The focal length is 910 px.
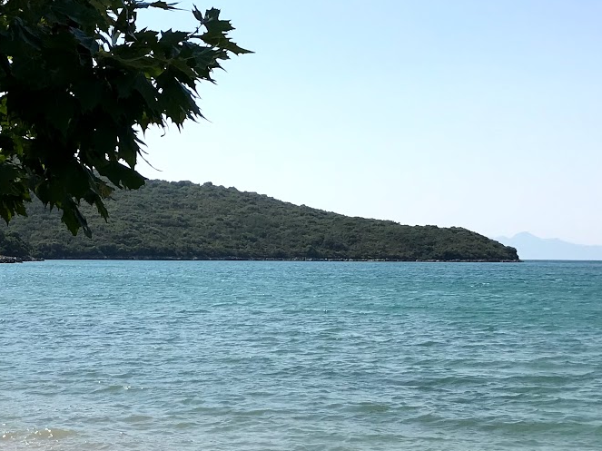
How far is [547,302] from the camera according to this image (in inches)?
2489

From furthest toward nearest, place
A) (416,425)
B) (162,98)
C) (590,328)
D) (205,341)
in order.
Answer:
(590,328), (205,341), (416,425), (162,98)

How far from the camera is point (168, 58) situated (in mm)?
3779

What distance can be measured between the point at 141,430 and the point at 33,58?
13.4 m

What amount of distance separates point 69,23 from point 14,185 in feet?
3.06

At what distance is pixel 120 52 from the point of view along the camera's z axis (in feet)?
12.6

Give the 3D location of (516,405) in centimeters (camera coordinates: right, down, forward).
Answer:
(461, 395, 2039)

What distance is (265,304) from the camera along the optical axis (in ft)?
193

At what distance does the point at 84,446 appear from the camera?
582 inches

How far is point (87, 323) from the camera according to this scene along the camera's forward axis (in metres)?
41.0

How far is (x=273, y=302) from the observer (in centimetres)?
6104

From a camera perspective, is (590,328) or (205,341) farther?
(590,328)

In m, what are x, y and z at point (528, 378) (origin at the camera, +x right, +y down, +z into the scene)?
(5.91, 4.09, 24.81)

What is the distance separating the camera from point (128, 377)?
2286 cm

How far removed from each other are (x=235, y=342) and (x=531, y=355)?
33.3ft

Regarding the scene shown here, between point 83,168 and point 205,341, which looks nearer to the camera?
point 83,168

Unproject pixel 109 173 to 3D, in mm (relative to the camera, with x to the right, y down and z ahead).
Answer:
(-819, -221, 3814)

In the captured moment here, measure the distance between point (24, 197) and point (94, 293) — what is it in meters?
67.7

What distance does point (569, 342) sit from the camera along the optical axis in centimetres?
3620

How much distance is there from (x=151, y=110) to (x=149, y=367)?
21.9 meters

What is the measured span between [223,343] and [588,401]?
48.4 ft

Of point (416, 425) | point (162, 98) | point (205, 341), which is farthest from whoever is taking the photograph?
point (205, 341)
